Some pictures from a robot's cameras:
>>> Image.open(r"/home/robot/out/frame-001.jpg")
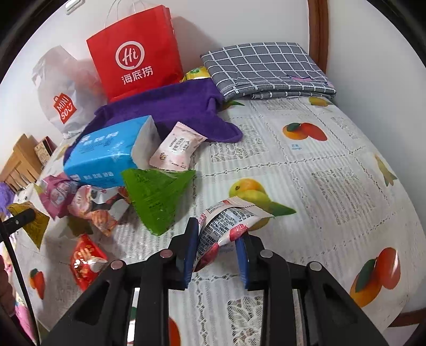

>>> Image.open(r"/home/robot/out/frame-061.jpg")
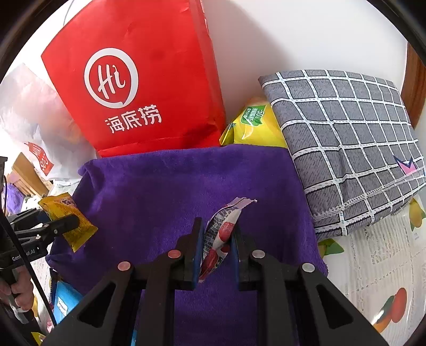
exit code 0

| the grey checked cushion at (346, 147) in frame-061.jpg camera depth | 0.154 m |
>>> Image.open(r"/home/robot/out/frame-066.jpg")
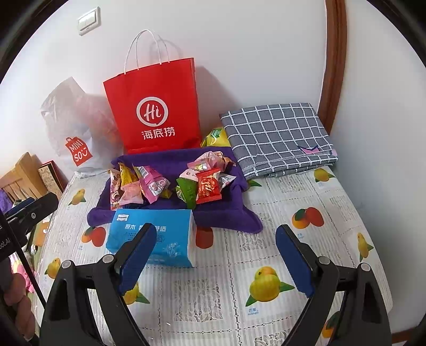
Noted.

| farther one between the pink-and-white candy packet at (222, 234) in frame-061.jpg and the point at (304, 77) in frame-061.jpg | the point at (304, 77) in frame-061.jpg |
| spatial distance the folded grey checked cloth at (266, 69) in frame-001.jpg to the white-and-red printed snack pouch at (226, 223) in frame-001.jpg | 0.425 m |
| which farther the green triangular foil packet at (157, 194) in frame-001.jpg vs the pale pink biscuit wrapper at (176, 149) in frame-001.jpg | the pale pink biscuit wrapper |
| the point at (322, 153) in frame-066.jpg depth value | 0.414 m |
